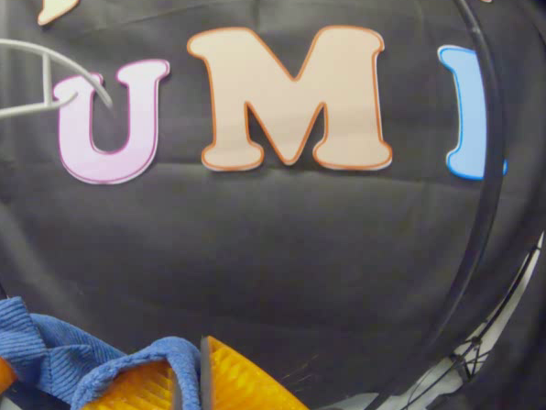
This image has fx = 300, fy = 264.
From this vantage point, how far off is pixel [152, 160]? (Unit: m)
Close to 0.538 meters.
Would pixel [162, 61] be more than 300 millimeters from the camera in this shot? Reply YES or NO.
YES
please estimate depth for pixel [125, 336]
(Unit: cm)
I'd say 61.6 centimeters.
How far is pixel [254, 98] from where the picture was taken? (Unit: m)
0.499 meters from the camera.
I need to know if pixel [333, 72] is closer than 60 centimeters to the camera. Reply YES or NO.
YES
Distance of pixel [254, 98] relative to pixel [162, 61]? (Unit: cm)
About 20.8 centimeters.
